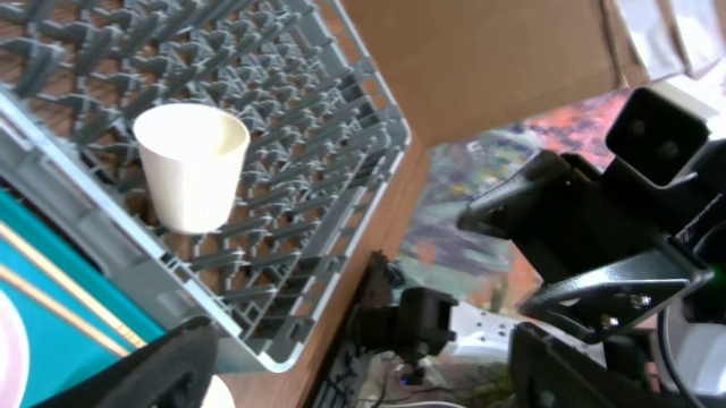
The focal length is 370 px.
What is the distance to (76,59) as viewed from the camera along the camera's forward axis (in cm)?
34.2

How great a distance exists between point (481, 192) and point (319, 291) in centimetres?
67.9

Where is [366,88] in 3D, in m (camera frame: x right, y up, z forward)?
(0.005, 0.200, 0.636)

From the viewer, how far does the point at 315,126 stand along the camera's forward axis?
0.60m

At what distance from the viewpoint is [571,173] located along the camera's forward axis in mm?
225

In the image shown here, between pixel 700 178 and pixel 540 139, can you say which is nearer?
pixel 700 178

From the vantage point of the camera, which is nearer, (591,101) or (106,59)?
(106,59)

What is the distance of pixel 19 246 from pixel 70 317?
6.9 cm

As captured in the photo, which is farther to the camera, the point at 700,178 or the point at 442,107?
the point at 442,107

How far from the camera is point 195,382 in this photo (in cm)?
8.5

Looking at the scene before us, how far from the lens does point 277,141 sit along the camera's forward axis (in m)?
0.53

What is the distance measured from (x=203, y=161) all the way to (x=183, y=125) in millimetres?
48

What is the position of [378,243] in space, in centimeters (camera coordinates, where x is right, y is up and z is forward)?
(2.6, -7.1, 68.6)

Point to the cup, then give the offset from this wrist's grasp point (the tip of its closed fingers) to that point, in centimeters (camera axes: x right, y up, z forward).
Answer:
[191, 164], offset (-12.0, 6.2, 16.3)

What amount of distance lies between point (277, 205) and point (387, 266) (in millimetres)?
248

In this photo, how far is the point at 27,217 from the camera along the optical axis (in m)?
0.29

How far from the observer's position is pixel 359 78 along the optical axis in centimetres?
62.3

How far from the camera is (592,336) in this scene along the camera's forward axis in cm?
19.8
